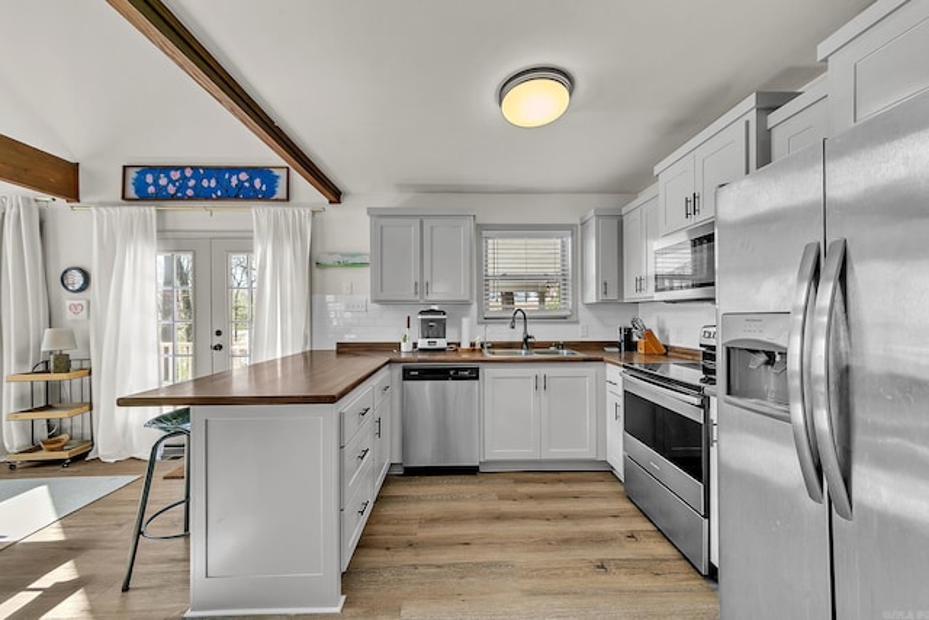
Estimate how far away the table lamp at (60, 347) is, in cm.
370.1
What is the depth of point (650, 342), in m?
3.615
